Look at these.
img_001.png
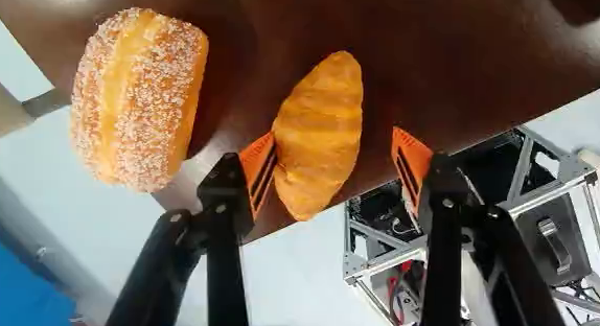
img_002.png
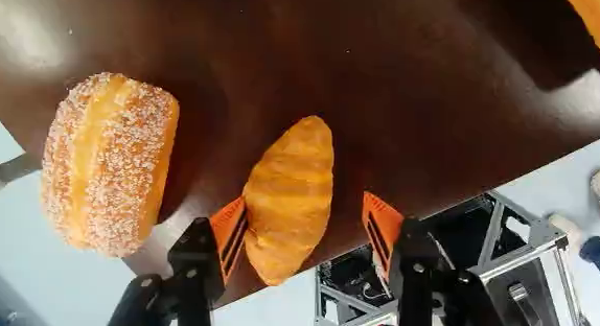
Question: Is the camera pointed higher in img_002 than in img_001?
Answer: Yes

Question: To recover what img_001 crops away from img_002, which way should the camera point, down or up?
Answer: Up

